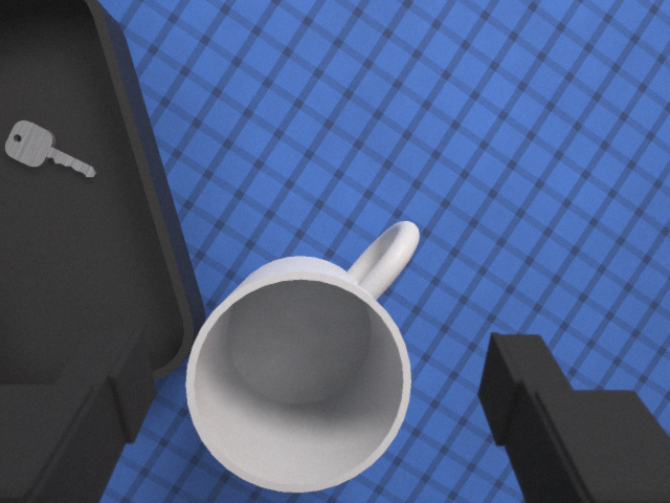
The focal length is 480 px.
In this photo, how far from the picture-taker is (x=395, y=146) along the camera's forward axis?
0.266 metres

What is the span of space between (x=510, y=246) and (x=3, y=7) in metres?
0.287

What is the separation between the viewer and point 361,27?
261mm

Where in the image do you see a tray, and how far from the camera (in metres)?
(74, 219), 0.253 metres

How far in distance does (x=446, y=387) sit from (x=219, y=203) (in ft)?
0.537

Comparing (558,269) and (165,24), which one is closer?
(165,24)

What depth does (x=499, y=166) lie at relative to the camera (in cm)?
27.1

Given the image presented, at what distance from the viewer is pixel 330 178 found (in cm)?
26.5

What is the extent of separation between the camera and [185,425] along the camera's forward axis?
0.875 ft

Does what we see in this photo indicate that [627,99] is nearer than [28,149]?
No

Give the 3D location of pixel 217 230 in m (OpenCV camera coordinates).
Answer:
(-0.064, -0.012, 0.262)

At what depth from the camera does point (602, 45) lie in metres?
0.272

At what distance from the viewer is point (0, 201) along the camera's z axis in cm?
25.0

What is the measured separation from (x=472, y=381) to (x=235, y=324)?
0.138 metres

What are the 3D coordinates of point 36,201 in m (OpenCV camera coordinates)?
(-0.155, -0.026, 0.251)

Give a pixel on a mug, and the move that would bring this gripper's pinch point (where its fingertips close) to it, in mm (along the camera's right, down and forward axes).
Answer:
[304,369], offset (-13, 38, 148)

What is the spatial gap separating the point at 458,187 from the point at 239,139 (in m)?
0.123

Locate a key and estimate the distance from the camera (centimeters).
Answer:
[40, 149], 24.7 centimeters

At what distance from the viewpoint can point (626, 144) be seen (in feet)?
0.905

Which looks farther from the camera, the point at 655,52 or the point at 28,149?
the point at 655,52
